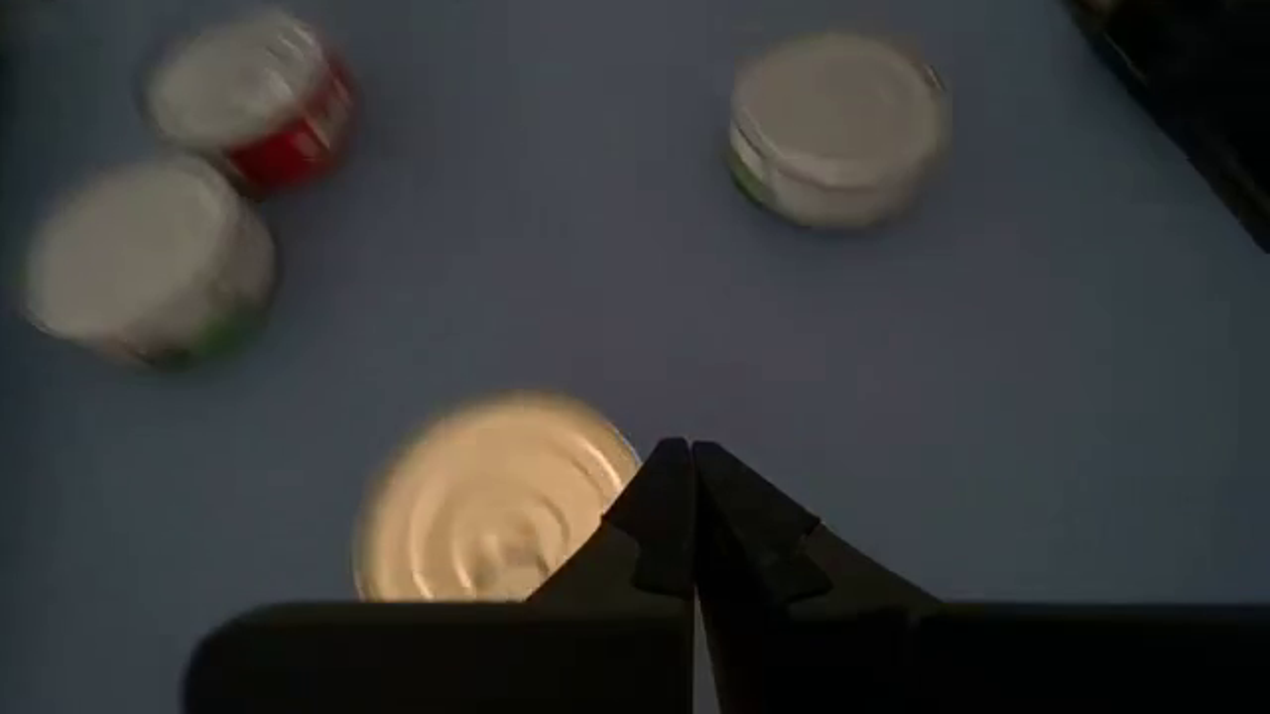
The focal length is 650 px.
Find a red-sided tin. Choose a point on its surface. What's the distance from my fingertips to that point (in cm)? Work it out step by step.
Where the fingertips would meet: at (698, 475), depth ≈ 11.0 cm
Red-sided tin: at (249, 92), depth ≈ 27.6 cm
Ahead = object depth - fingertip depth = 27.6 - 11.0 = 16.6 cm
Right of the fingertips ≈ -17.9 cm
Down from the fingertips ≈ -13.6 cm
Distance = sqrt(ahead^2 + right^2 + down^2) = sqrt(16.6^2 + (-17.9)^2 + (-13.6)^2) = 27.9 cm
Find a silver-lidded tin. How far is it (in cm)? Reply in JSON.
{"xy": [497, 492], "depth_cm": 18.5}
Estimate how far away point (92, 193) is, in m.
0.256
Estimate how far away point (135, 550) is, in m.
0.227
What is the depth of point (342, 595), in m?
0.217
